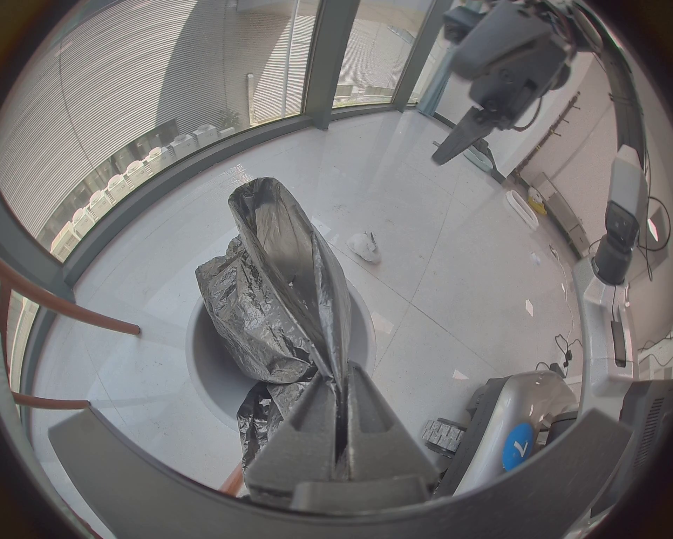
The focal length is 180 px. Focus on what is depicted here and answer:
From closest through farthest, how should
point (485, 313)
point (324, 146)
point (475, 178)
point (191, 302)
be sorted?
point (191, 302), point (485, 313), point (324, 146), point (475, 178)

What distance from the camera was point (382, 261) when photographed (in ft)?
1.98

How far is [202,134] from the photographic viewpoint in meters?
0.54

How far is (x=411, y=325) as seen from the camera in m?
0.51

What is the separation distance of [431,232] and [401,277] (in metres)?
0.31

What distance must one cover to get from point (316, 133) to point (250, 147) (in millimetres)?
446

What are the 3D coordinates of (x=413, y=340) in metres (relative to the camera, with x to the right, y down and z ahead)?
(0.221, 0.200, 0.485)

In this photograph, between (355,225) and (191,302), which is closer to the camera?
(191,302)

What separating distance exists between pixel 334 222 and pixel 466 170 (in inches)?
57.63

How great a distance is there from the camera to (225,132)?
0.62m

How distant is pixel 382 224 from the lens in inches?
27.22

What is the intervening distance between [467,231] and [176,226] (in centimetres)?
124.3

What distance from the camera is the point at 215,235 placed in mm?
514

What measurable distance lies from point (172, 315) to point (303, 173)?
724 mm

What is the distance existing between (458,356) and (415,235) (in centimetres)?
47.3

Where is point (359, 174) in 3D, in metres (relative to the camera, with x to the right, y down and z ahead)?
(0.116, -0.469, 0.828)

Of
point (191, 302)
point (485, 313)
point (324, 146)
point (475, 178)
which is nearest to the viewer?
point (191, 302)

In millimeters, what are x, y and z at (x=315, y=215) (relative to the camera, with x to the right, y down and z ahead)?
(-72, -195, 637)

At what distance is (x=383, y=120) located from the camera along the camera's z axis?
53.44 inches

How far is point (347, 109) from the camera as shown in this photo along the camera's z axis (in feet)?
3.72

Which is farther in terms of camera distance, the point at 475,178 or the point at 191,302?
the point at 475,178

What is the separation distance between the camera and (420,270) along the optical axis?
0.62m

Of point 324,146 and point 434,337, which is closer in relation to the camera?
point 434,337
